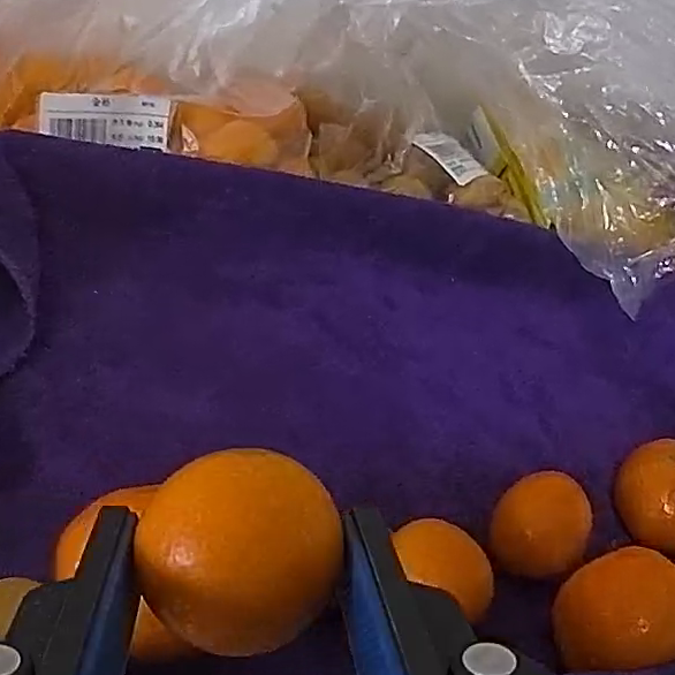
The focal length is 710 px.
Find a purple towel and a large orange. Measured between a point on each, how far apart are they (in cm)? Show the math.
Purple towel: pixel (164, 309), depth: about 25.2 cm
Large orange: pixel (240, 547), depth: about 10.2 cm
Difference in the image plane: about 5.1 cm
Depth difference = 25.2 - 10.2 = 15.0 cm
Distance = sqrt(difference in the image plane^2 + depth difference^2) = sqrt(5.1^2 + 15.0^2) = 15.8 cm
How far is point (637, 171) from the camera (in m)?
0.227
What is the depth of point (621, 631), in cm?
15.8
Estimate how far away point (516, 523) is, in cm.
19.3
